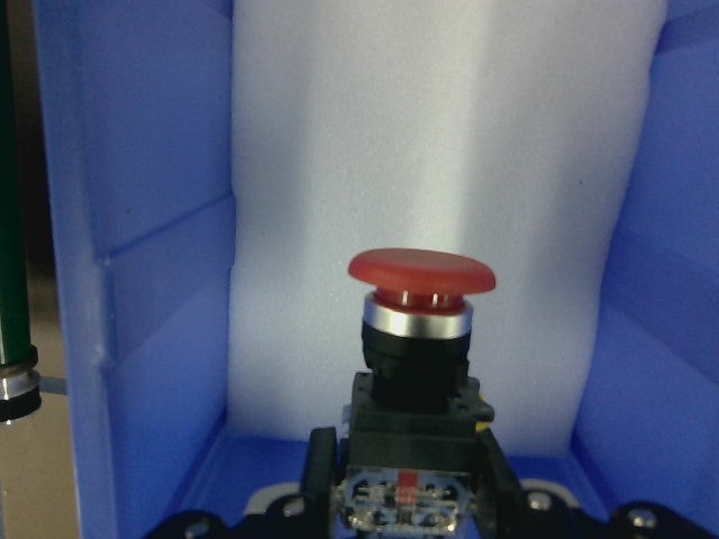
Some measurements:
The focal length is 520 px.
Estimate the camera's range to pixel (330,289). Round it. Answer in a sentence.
From the lens, pixel (330,289) is about 25 cm away.

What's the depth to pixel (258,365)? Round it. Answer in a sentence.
In camera coordinates, pixel (258,365) has a depth of 26 cm.

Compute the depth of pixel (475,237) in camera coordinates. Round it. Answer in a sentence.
The distance between the lens and pixel (475,237) is 24 cm.

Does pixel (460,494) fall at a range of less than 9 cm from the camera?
no

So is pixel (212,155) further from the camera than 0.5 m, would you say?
no

